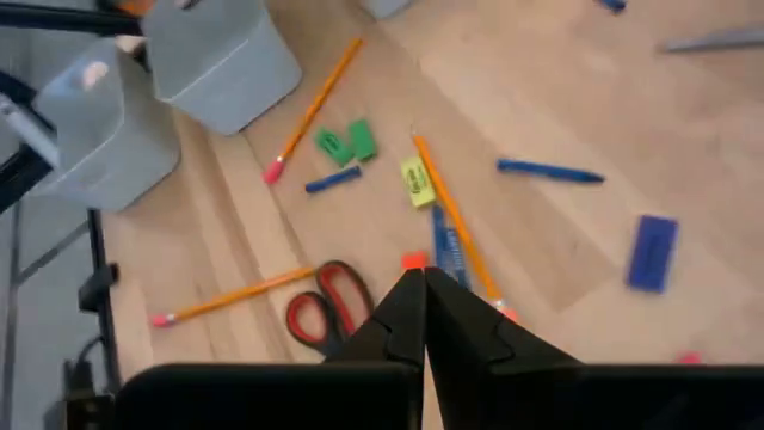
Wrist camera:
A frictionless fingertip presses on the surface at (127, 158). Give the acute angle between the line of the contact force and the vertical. About 85°.
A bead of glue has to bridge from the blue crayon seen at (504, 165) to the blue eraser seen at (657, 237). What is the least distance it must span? About 3.6cm.
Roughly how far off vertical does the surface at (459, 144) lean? About 90°.
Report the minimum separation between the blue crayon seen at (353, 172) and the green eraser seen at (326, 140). About 1.0cm.
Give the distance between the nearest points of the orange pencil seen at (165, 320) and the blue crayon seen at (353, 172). About 7.5cm.
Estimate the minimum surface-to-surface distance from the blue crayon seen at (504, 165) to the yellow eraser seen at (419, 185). About 5.2cm.
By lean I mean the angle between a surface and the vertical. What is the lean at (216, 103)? About 5°.
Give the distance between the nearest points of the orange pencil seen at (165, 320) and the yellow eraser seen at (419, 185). About 10.3cm.
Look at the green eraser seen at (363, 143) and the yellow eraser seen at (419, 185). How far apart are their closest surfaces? About 3.2cm.
